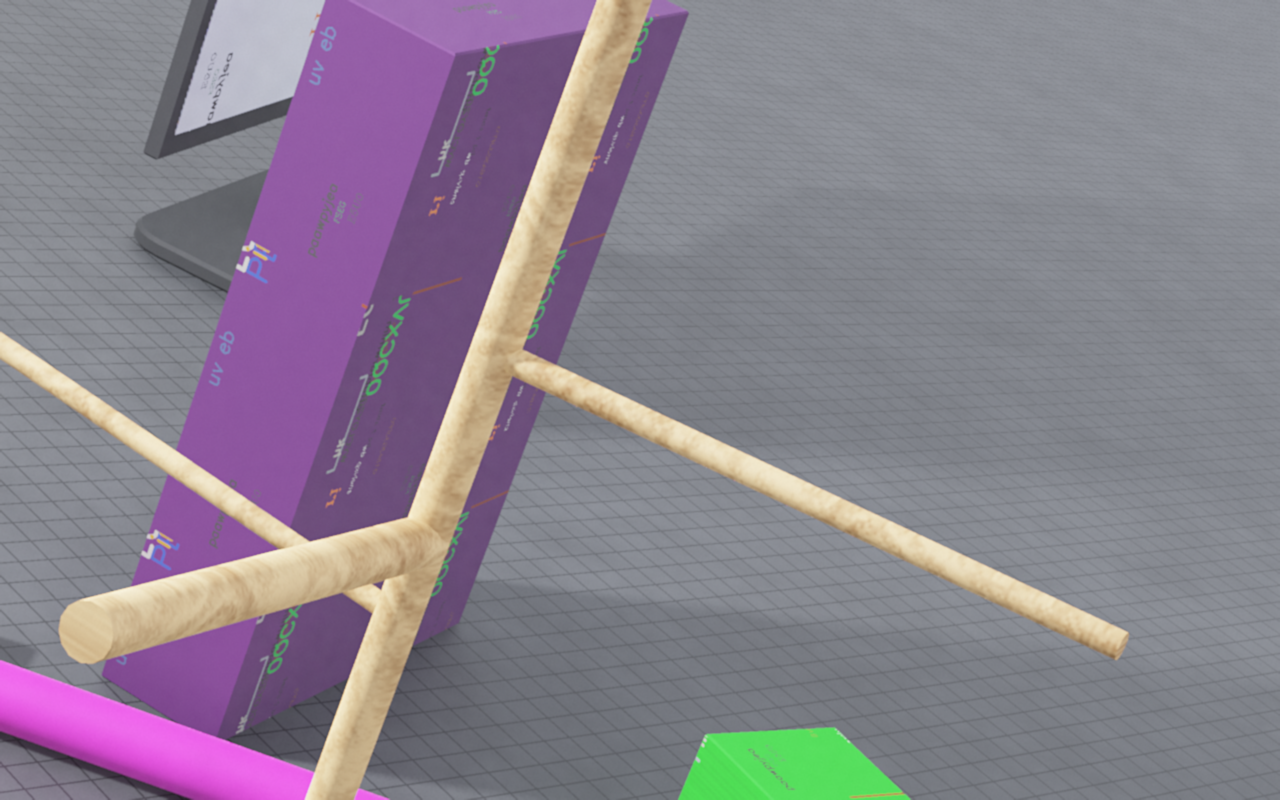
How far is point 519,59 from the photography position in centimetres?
118.1

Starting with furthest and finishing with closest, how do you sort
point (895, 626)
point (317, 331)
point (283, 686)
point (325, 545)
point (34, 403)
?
point (895, 626)
point (34, 403)
point (283, 686)
point (317, 331)
point (325, 545)

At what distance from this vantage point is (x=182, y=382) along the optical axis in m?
1.538

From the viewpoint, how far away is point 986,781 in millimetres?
1454

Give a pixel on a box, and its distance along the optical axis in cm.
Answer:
[377,320], 118.2 cm

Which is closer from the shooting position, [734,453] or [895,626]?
[734,453]

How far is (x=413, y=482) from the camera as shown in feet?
4.222

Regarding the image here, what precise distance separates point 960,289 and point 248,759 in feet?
3.311

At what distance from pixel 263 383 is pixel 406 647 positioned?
53.6cm

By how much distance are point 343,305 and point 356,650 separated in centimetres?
20.3

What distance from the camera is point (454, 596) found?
1.388 m

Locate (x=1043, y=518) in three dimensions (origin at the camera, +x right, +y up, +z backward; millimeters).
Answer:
(228, -67, -1781)

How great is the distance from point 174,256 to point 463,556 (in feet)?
1.192

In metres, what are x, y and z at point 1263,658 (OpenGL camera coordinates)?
(0.337, -0.140, -1.708)

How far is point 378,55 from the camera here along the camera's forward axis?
45.14 inches

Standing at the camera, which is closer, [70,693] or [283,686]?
[70,693]

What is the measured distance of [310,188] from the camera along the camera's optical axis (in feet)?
3.840

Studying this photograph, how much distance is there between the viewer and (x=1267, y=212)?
8.481 ft
